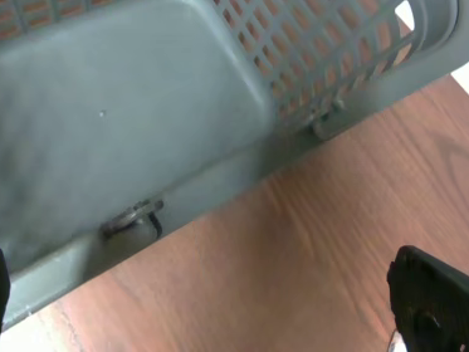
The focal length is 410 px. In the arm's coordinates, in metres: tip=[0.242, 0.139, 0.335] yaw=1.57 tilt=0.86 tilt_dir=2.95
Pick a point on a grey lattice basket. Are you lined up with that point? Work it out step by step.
Grey lattice basket: pixel (444, 13)
Spot straight below the gripper: (118, 286)
Gap right in the picture ~ 0.170 m
Gap up in the picture ~ 0.152 m
Picture right, in the arm's axes = (cos(yaw), sin(yaw)) = (cos(1.57), sin(1.57)) = (0.001, 1.000)
Picture up, in the arm's axes = (-sin(yaw), cos(yaw)) = (-1.000, 0.001)
Move = gap right * picture right + gap up * picture up = 0.170 * (0.001, 1.000) + 0.152 * (-1.000, 0.001) = (-0.152, 0.170) m
Target = tip + move = (0.242, 0.139) + (-0.152, 0.170) = (0.090, 0.309) m
Length of the move = sqrt((-0.152)**2 + 0.170**2) = 0.228 m
Lined up (within 0.02 m)? 0.228 >= 0.02, so no
